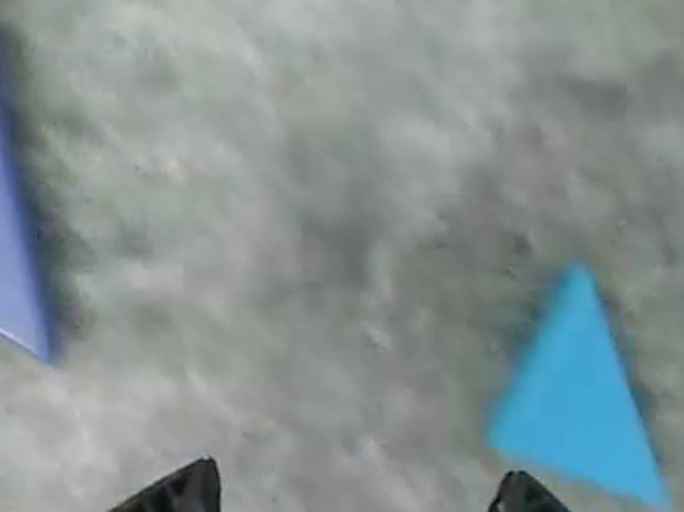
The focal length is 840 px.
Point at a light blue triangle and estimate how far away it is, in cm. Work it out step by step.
Position in the image: (577, 402)
Edge pixels: (488, 431), (631, 382)
Apparent span = √((631 − 488)² + (431 − 382)²) = 151 px
Actual span ≈ 2.5 cm
Distance from the camera = focal length × actual span / apparent span = 840 × 2.5 / 151 = 13.9 cm
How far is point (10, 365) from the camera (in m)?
0.148
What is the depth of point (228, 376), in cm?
14.9
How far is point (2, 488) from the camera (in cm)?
15.5
